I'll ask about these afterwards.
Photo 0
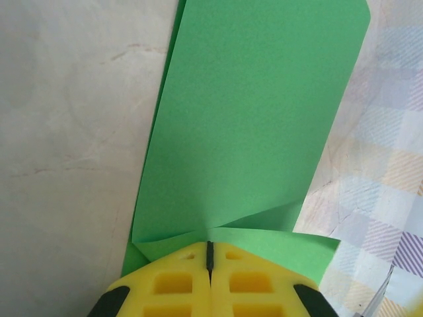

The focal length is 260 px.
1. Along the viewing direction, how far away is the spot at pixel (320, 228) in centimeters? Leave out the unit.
17.3
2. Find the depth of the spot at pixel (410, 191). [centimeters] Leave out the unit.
44.2
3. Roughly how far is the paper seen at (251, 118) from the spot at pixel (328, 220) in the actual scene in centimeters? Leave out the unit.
12.8
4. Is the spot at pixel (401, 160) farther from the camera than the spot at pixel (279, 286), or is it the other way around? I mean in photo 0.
spot at pixel (401, 160)
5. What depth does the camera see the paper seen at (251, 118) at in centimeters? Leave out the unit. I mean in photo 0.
8.7
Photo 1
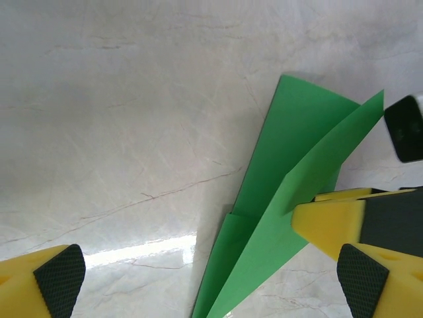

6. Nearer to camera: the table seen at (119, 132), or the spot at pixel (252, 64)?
table seen at (119, 132)
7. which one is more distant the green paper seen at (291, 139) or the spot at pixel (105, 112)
green paper seen at (291, 139)
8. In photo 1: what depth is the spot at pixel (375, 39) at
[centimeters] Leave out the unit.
22.0
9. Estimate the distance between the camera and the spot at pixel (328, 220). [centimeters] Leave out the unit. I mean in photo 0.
17.9
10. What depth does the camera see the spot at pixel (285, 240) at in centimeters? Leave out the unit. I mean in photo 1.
17.4
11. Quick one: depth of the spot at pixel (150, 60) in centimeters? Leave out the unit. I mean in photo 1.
13.3
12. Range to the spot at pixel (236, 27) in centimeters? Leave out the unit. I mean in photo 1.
15.4
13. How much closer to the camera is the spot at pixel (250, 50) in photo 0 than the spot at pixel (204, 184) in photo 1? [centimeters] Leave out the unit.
8.3
